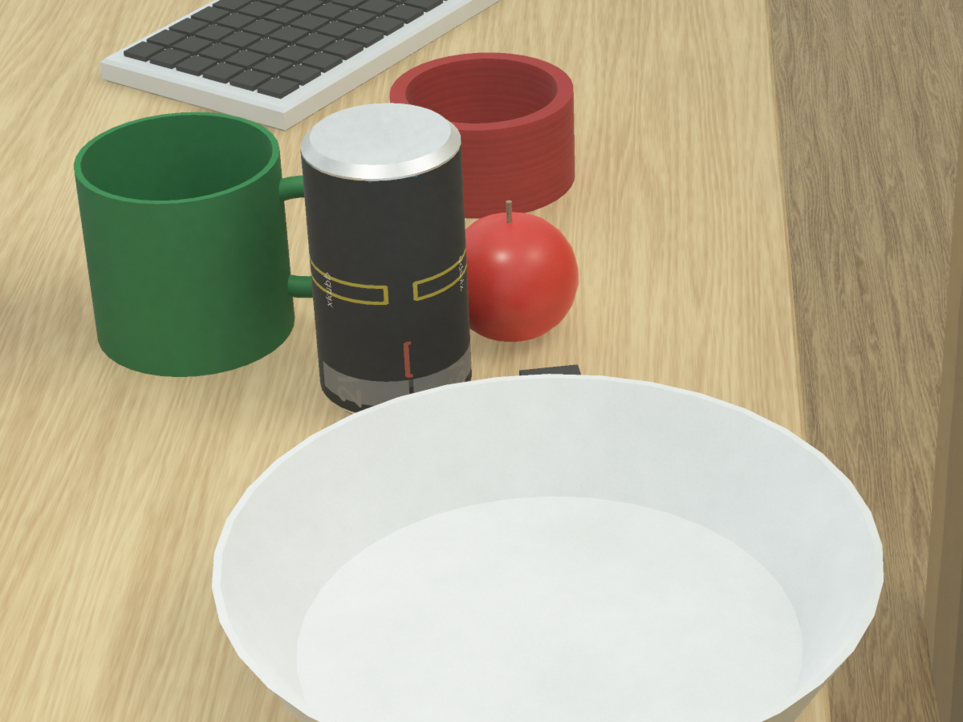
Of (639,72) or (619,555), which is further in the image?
(639,72)

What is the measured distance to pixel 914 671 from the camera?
2.312 m

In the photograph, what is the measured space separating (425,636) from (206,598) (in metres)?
0.091

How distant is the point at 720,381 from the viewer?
1038mm

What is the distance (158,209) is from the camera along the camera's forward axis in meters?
1.015

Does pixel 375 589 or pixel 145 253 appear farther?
pixel 145 253

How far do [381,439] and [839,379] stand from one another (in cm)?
188.0

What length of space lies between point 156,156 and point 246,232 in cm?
8.5

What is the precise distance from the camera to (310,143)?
0.976 meters

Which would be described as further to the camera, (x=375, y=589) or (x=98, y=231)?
(x=98, y=231)

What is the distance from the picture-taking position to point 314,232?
0.987 m

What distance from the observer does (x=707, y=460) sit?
0.940 m

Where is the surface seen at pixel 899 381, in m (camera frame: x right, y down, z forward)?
(0.482, 0.024, 2.761)

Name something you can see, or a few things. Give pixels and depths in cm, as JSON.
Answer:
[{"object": "can", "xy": [387, 253], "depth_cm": 97.3}, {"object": "mug", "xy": [190, 253], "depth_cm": 102.6}]

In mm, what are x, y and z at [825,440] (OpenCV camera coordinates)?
(382, 88, 2663)

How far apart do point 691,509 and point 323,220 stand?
19.0 cm

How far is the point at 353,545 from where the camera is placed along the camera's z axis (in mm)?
931

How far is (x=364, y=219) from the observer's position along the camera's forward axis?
3.168 ft
